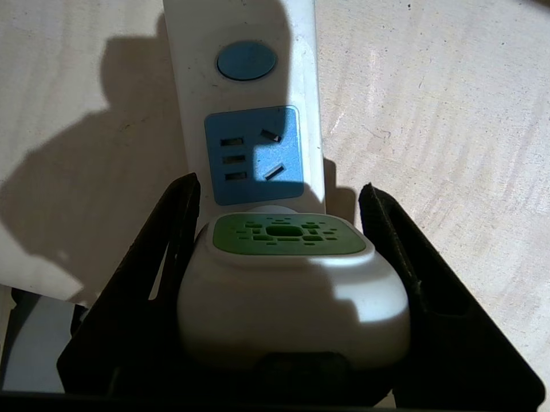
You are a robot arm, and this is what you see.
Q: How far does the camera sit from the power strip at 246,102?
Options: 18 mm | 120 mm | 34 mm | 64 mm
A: 120 mm
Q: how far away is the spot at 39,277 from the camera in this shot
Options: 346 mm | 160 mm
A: 160 mm
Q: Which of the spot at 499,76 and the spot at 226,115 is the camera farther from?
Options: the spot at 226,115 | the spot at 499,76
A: the spot at 499,76
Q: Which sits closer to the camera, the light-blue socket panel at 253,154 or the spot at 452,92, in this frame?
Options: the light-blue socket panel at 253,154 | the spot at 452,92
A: the light-blue socket panel at 253,154
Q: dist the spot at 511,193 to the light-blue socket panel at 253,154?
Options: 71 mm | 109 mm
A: 109 mm
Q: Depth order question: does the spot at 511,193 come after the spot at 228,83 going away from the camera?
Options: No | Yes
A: Yes
